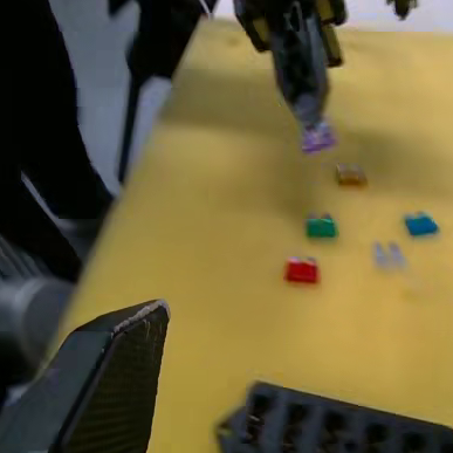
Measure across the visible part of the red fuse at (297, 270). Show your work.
True size ≈ 1.7 cm
Edge pixels: (286, 270), (317, 270)
Size in pixels = 317 − 286 = 31 px
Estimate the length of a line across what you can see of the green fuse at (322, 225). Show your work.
True size ≈ 1.7 cm
Edge pixels: (307, 225), (336, 225)
Size in pixels = 336 − 307 = 29 px
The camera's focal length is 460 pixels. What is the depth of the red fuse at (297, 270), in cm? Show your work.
Distance = focal length × true size / size in pixels = 460 × 1.7 / 31 = 25.2 cm
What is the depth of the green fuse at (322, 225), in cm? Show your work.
Distance = focal length × true size / size in pixels = 460 × 1.7 / 29 = 27.0 cm
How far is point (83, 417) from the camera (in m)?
0.06
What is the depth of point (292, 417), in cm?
18.3
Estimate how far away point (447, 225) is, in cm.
27.7
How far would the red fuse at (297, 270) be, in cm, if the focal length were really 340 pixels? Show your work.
Distance = focal length × true size / size in pixels = 340 × 1.7 / 31 = 18.6 cm
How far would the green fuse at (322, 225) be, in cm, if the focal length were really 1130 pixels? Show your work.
Distance = focal length × true size / size in pixels = 1130 × 1.7 / 29 = 66.2 cm
